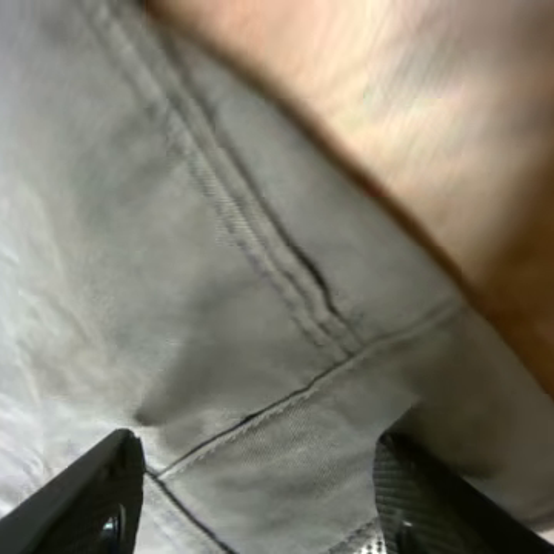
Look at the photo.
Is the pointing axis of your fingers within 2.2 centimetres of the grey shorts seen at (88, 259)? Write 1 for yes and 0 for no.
0
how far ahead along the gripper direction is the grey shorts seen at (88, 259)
3.2 centimetres.
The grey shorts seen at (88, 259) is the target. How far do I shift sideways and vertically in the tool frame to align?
Left 3.9 centimetres, up 2.7 centimetres.
